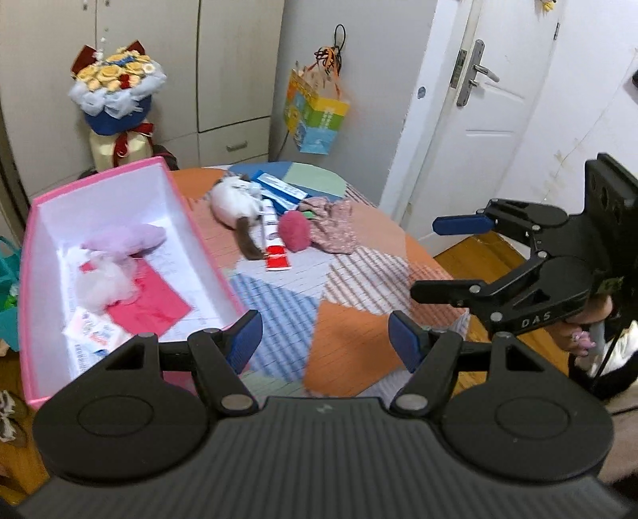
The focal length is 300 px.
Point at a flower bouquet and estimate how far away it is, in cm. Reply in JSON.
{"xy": [116, 104], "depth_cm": 50.6}
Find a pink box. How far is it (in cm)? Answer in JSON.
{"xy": [207, 256], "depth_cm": 26.0}
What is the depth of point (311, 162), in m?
1.131
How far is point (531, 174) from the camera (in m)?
1.264
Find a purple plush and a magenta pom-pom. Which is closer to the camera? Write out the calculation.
Purple plush: at (128, 240), depth ≈ 30.8 cm
Magenta pom-pom: at (294, 230), depth ≈ 40.1 cm
Comparison: 30.8 < 40.1
Answer: purple plush
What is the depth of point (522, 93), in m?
0.934
